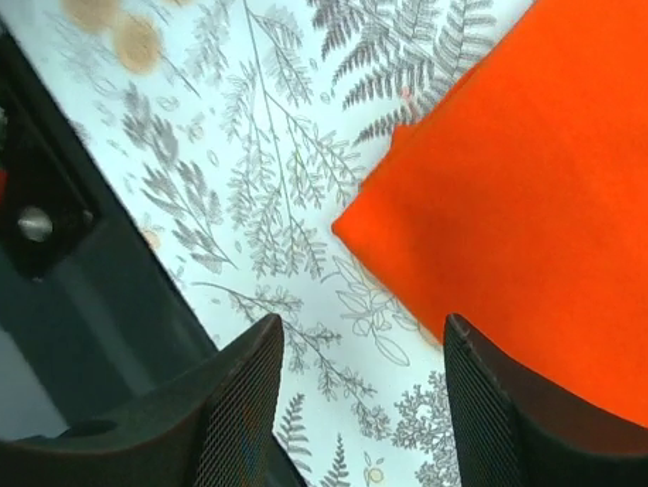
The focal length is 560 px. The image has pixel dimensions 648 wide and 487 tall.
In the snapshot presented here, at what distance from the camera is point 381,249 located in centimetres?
24.2

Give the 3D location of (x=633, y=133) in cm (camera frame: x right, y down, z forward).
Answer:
(11.7, -4.1, 20.1)

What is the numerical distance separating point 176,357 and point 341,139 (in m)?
0.155

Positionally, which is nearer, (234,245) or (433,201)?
(433,201)

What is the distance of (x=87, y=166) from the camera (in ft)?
1.066

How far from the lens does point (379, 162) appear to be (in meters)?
0.261

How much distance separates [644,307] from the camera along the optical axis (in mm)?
212

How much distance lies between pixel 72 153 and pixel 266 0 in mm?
143

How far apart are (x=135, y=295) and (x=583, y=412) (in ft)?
0.933

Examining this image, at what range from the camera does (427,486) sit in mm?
272

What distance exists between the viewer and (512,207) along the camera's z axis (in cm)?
21.9

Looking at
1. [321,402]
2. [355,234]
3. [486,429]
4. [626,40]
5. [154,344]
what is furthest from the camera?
[154,344]

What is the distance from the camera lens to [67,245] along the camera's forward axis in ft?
1.090

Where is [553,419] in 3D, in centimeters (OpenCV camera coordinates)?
(3.3, 2.5, 7.6)

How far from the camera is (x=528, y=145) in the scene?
214 millimetres

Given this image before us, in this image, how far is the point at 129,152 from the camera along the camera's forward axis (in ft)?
1.024

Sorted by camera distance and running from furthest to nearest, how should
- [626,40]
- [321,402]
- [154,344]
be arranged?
[154,344], [321,402], [626,40]

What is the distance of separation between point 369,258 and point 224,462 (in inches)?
6.41

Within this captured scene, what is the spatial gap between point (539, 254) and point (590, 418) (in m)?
0.153

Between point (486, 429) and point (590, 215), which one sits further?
point (590, 215)

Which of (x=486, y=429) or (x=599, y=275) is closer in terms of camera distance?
(x=486, y=429)

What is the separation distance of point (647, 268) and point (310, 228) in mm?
152

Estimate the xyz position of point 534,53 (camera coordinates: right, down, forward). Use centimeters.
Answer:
(8.0, -7.3, 20.7)
